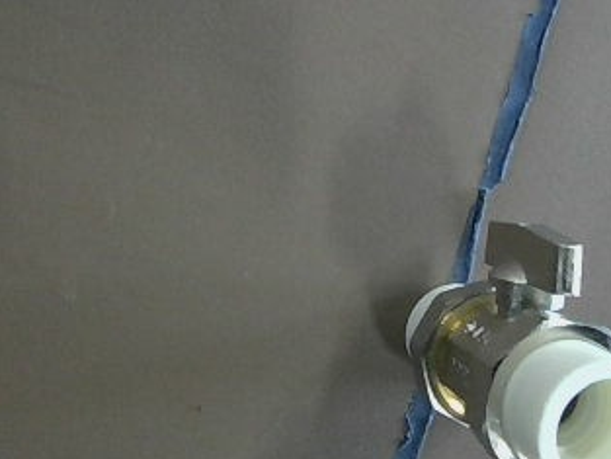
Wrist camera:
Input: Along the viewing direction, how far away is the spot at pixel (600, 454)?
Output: 205 millimetres
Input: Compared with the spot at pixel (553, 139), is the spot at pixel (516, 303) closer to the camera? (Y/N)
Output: Y
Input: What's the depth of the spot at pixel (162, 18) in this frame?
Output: 267 millimetres
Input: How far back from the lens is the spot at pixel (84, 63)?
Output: 265 millimetres
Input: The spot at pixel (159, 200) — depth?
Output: 273 millimetres
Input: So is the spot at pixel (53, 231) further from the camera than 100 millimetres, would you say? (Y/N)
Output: Y
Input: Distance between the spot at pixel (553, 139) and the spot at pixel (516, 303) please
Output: 77 millimetres
